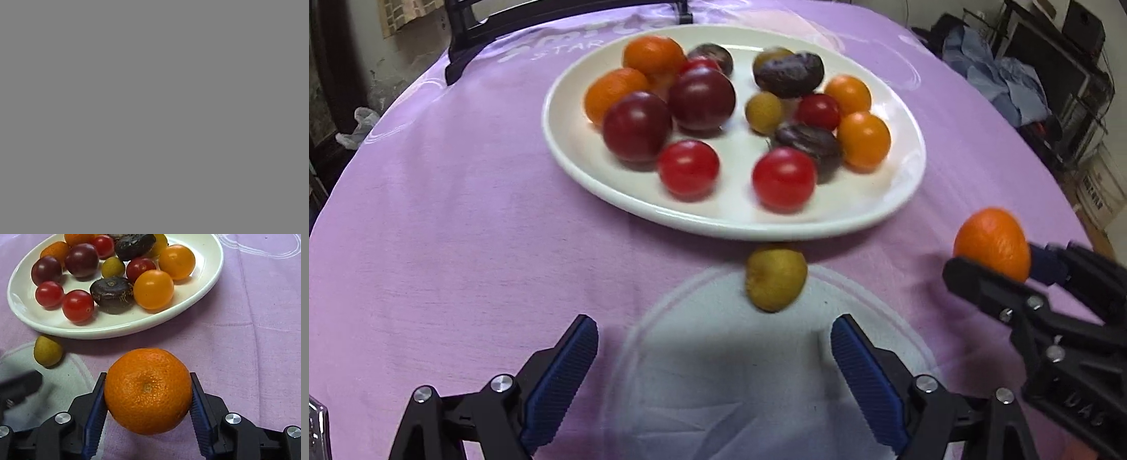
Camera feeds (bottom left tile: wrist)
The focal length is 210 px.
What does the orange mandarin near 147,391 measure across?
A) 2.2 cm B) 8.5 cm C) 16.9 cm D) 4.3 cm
D
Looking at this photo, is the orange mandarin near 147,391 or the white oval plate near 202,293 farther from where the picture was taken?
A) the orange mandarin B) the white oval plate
B
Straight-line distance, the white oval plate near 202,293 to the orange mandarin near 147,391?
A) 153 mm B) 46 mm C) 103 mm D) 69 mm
C
